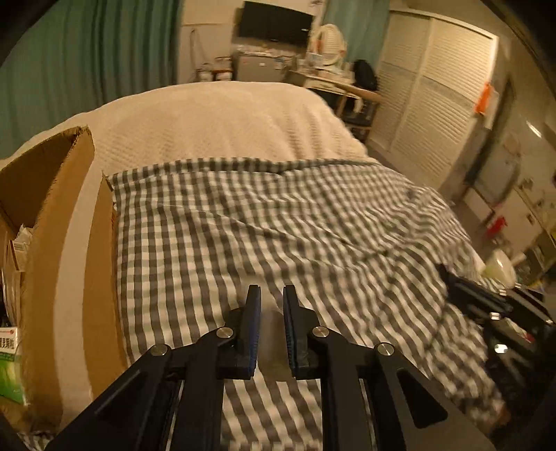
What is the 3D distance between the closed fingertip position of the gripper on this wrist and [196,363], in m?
0.075

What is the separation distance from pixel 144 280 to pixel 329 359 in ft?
0.683

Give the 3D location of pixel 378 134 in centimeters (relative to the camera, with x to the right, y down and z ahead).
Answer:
(132.7, -125.7, 215.8)

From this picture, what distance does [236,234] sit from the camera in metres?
0.266

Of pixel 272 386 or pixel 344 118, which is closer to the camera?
pixel 272 386

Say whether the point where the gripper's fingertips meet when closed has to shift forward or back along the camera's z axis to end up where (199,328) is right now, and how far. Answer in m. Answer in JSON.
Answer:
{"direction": "forward", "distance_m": 0.051}

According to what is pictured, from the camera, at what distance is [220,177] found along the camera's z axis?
1.034ft

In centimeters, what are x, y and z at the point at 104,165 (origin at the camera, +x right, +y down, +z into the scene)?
(-29.5, -12.7, 28.1)

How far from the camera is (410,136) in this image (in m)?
1.719

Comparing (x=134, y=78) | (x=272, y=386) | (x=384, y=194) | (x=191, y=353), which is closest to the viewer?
(x=191, y=353)

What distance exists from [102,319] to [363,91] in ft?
6.021

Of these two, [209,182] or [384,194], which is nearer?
[209,182]

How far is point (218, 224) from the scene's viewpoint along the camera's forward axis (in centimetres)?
26.9

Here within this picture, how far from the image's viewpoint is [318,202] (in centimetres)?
33.8

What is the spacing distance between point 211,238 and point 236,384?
0.554ft

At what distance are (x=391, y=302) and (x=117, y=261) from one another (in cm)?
33.4

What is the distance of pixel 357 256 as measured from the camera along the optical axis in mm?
276

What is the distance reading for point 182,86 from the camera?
436 millimetres

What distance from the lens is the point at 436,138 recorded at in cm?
142.8

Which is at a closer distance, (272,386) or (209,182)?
(272,386)

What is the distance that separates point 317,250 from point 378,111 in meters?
2.663

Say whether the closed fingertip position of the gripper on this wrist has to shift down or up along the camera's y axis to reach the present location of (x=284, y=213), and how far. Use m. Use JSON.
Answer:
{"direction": "up", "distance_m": 0.068}

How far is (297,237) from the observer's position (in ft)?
0.898

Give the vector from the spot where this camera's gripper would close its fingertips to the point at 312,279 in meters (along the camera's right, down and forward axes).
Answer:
(0.049, 0.014, 0.107)

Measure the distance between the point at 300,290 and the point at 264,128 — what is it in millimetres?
347

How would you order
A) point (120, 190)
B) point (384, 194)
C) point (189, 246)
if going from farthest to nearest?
point (384, 194) > point (120, 190) > point (189, 246)

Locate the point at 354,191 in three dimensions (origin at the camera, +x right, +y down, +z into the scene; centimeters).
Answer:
(15.2, -8.2, 35.6)
